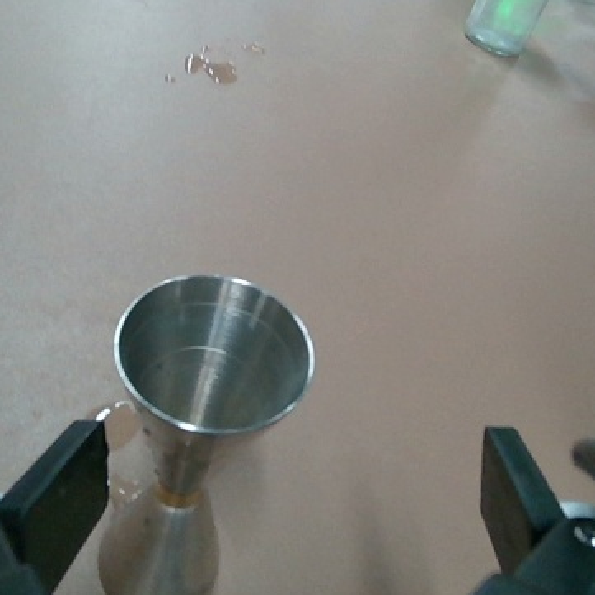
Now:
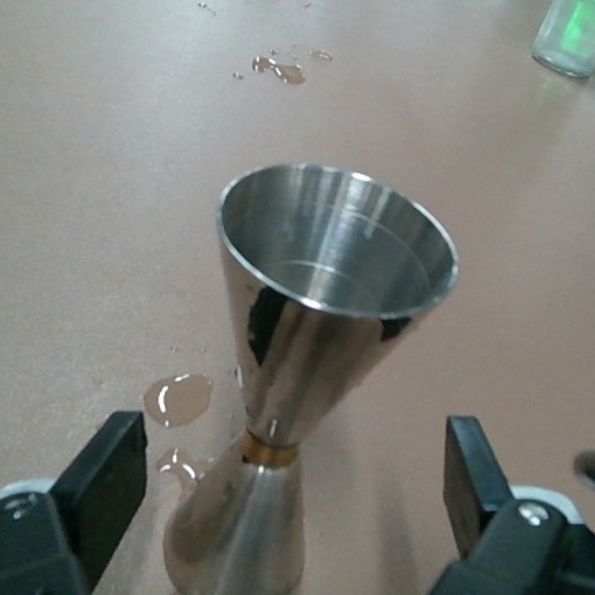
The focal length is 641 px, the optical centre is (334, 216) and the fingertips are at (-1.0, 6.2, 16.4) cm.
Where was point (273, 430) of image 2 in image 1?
[179, 484]
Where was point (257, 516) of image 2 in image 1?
[172, 543]
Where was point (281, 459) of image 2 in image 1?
[188, 501]
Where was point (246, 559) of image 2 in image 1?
[165, 573]
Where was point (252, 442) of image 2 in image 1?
[164, 491]
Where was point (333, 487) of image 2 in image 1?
[247, 497]
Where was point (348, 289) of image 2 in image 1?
[237, 369]
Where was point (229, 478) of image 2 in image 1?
[147, 515]
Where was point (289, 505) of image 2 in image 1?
[200, 530]
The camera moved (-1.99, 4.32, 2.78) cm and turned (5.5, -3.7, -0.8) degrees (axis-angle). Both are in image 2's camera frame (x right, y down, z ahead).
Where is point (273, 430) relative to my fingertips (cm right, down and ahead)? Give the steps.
Match in image 1: (179, 484)
Lens distortion: small
Without the rotation = (179, 484) rotated by (-5.5, 3.7, 0.8) degrees = (212, 553)
Parallax in y = 553 − 430 = 123 px
Pixels from centre = 553 − 216 = 337 px
Depth = (focal length × move down − pixels from centre × move ahead) ÷ parallax = (641 × 4.32 − 337 × 2.78) ÷ 123 = (2769.12 − 936.86) ÷ 123 = 1832.26 ÷ 123 = 14.9 cm
Right of the camera = (x − centre x) × depth ÷ focal length = (273 − 334) × 14.9 ÷ 641 = -1.4 cm
Down from the camera = (y − centre y) × depth ÷ focal length = (430 − 216) × 14.9 ÷ 641 = 5.0 cm
Offset = (right, down, depth) − fingertips = (-1.4, 5.0, 14.9) − (-1.0, 6.2, 16.4) = (-0.4, -1.2, -1.5) cm
Between the fingers? maybe
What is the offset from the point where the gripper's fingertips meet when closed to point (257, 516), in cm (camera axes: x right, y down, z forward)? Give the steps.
Match in image 1: (172, 543)
Lens distortion: small
Without the rotation = (172, 543) rotated by (-5.5, 3.7, 0.8) degrees = (203, 617)
Parallax in y = 617 − 516 = 101 px
Pixels from centre = 617 − 216 = 401 px
Depth = (focal length × move down − pixels from centre × move ahead) ÷ parallax = (641 × 4.32 − 401 × 2.78) ÷ 101 = (2769.12 − 1114.78) ÷ 101 = 1654.34 ÷ 101 = 16.4 cm
Right of the camera = (x − centre x) × depth ÷ focal length = (257 − 334) × 16.4 ÷ 641 = -2.0 cm
Down from the camera = (y − centre y) × depth ÷ focal length = (516 − 216) × 16.4 ÷ 641 = 7.7 cm
Offset = (right, down, depth) − fingertips = (-2.0, 7.7, 16.4) − (-1.0, 6.2, 16.4) = (-1.0, 1.5, 0.0) cm
Between the fingers? maybe
